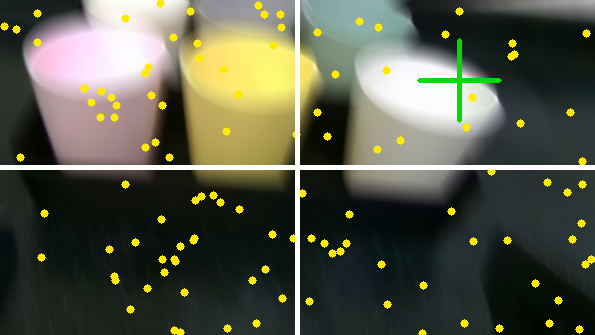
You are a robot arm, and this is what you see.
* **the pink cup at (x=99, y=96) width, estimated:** 6.5 cm
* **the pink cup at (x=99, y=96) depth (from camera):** 24.0 cm
